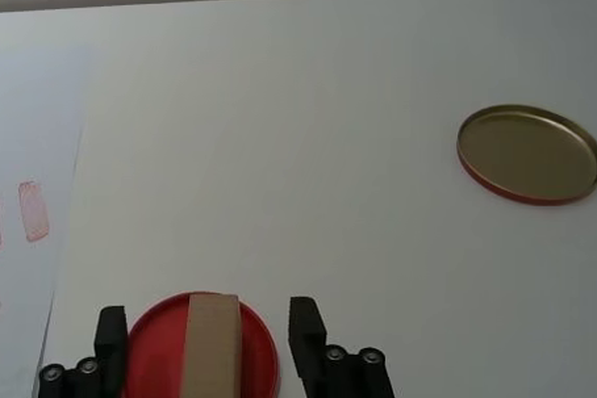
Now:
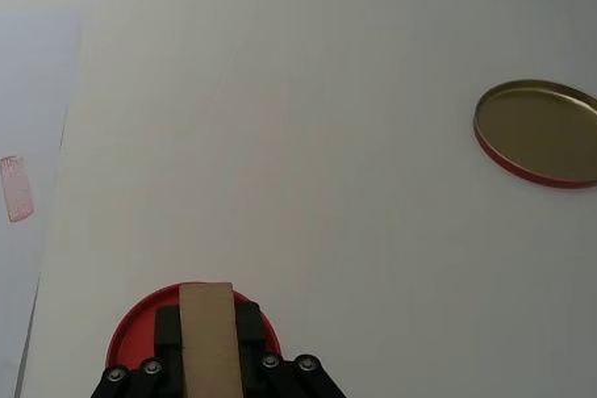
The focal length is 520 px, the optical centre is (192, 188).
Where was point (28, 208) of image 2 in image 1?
[44, 228]
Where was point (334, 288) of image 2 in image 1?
[323, 300]
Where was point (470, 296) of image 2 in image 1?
[450, 307]
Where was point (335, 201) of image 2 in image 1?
[326, 220]
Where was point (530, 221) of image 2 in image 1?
[509, 236]
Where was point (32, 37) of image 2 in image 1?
[48, 71]
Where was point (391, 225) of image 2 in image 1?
[377, 241]
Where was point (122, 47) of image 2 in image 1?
[131, 80]
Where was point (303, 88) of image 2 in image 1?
[297, 115]
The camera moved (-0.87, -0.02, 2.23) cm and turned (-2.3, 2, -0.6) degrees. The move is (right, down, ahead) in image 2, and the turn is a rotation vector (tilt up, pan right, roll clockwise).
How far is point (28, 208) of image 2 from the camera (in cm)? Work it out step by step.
In image 1: (44, 228)
Lens distortion: small
Without the rotation = (44, 228) rotated by (2.3, -2, 0.6) degrees = (24, 206)
Parallax in x = 24 − 28 = -4 px, too small to triangulate
Depth ≈ 25.8 cm
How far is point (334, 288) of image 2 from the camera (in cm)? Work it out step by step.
In image 1: (323, 300)
Lens distortion: small
Without the rotation = (323, 300) rotated by (2.3, -2, 0.6) degrees = (302, 279)
Parallax in x = 302 − 334 = -32 px
Pixels from centre = 302 − 192 = 110 px
Depth = (focal length × move right − pixels from centre × move ahead) ÷ parallax = (520 × (-0.87) − 110 × 2.23) ÷ (-32) = (-452.4 − 245.3) ÷ (-32) = -697.7 ÷ (-32) = 21.8 cm
